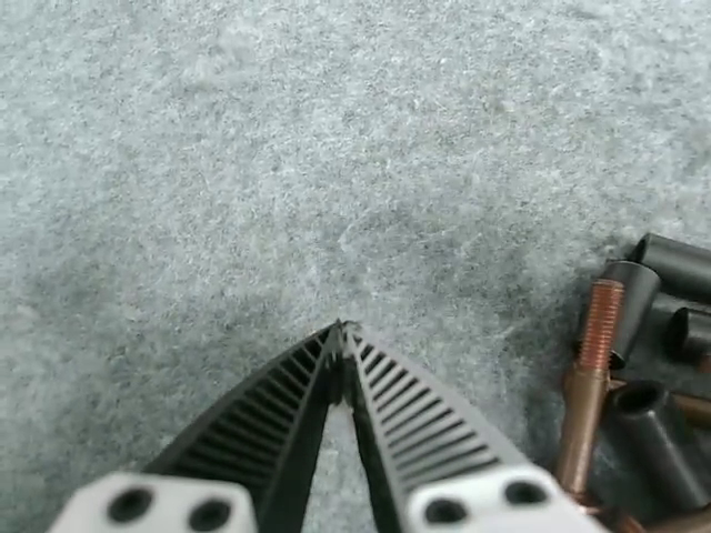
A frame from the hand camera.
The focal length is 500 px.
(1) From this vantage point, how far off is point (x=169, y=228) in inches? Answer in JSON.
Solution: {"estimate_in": 8.3}
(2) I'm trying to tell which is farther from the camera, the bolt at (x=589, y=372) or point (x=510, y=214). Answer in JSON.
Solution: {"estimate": "point (x=510, y=214)"}
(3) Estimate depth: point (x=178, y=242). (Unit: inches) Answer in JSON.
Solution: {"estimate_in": 8.1}
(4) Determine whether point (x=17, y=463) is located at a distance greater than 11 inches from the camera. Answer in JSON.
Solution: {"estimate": false}
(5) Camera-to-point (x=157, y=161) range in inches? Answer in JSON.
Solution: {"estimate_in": 8.9}
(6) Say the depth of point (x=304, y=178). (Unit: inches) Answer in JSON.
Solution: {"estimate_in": 8.4}
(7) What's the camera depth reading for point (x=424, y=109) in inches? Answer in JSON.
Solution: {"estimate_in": 8.8}
